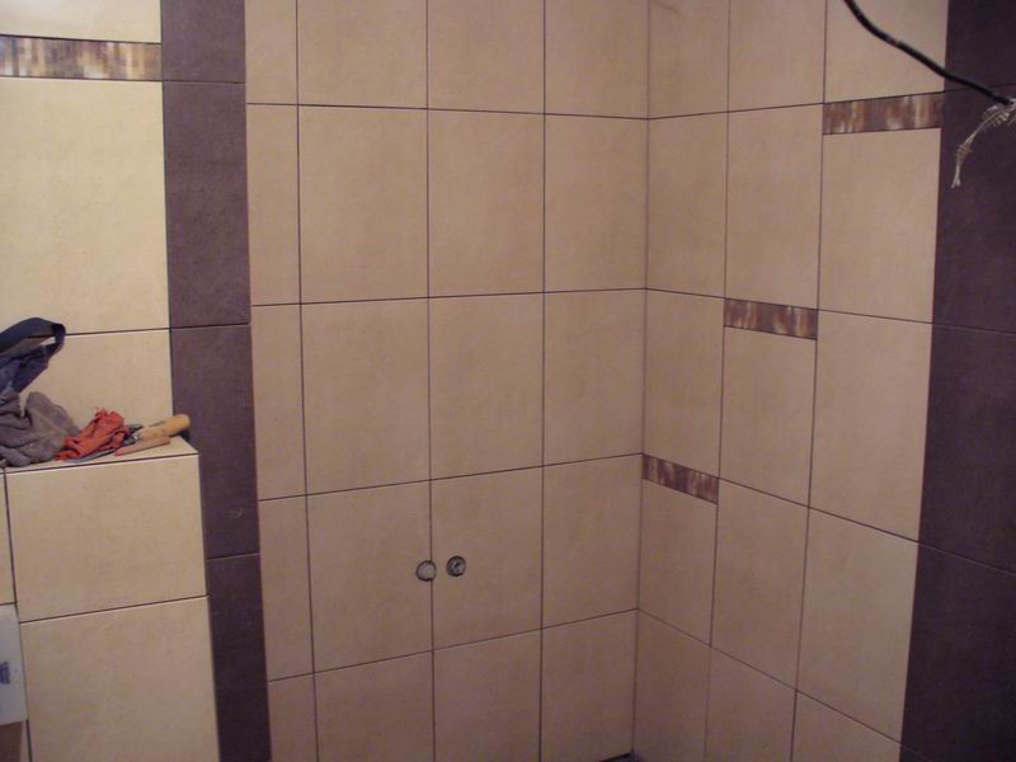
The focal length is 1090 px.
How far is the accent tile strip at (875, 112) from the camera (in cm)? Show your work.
Endpoints: (822, 118), (942, 110)
Actual size ≈ 19.3 cm
Size in the image = √((942 - 822)² + (118 - 110)²) = 120 px
Distance from the camera = focal length · actual size / size in the image = 1090 · 19.3 / 120 = 175.3 cm
